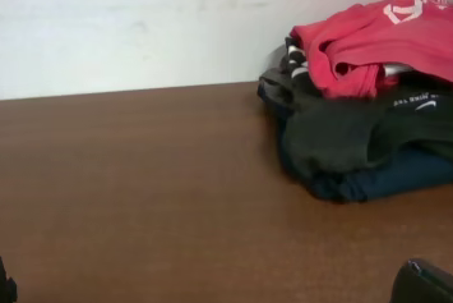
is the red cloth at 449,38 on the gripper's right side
Yes.
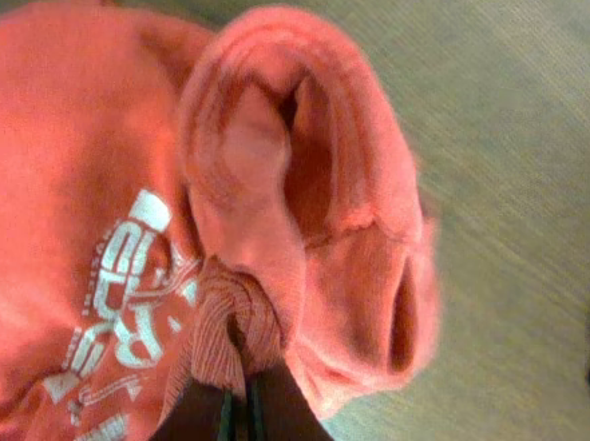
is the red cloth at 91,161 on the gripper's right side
No.
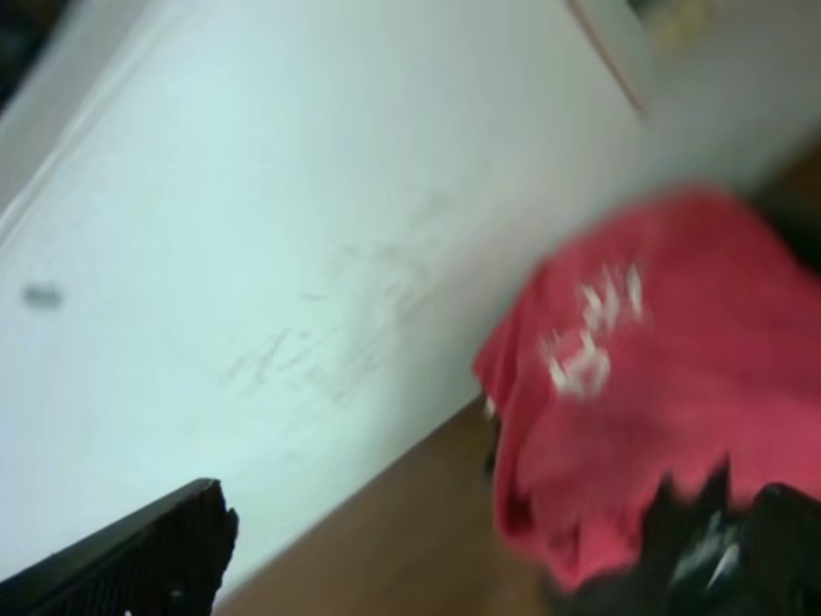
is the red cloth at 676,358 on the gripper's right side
Yes.
